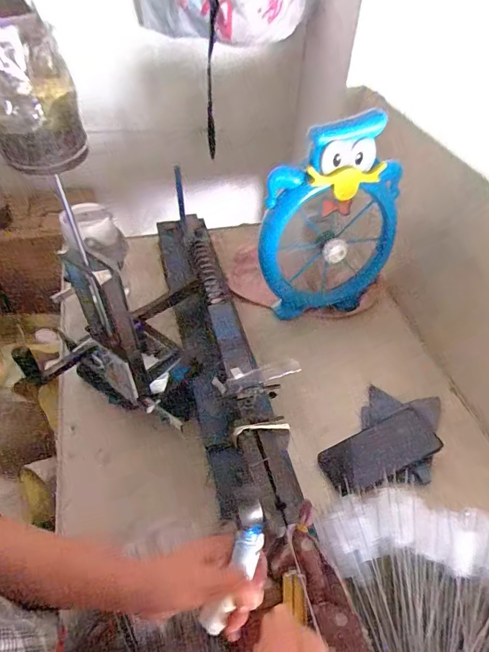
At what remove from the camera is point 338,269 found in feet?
2.704

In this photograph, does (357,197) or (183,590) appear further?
(357,197)

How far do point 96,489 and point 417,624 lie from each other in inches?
15.85

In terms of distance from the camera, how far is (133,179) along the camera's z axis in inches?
59.90

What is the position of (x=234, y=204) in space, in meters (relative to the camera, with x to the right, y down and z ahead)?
(-0.030, -0.410, 1.529)

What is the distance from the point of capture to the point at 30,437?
2.171 ft

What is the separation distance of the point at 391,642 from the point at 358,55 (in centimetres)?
96.7

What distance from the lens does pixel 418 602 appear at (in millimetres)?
349

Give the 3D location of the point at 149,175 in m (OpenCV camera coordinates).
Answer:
(-0.315, -0.487, 1.494)

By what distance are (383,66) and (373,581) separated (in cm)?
97.0

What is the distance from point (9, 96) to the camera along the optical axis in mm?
285

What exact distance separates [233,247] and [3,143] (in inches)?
24.81

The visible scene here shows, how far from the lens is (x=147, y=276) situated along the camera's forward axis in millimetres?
871

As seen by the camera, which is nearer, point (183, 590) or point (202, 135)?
point (183, 590)

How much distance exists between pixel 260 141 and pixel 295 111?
5.34 inches

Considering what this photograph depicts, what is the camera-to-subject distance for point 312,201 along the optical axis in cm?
72.7

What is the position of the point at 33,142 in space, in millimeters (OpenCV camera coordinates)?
(-140, -119, 305)

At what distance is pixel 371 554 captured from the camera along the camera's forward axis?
0.379m

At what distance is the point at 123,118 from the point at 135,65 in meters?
0.215

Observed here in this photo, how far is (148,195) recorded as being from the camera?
1557mm

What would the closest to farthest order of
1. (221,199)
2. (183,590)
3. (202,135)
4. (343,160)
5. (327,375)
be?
(183,590), (343,160), (327,375), (202,135), (221,199)

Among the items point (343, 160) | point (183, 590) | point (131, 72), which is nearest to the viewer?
point (183, 590)

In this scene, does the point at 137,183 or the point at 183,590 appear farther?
the point at 137,183
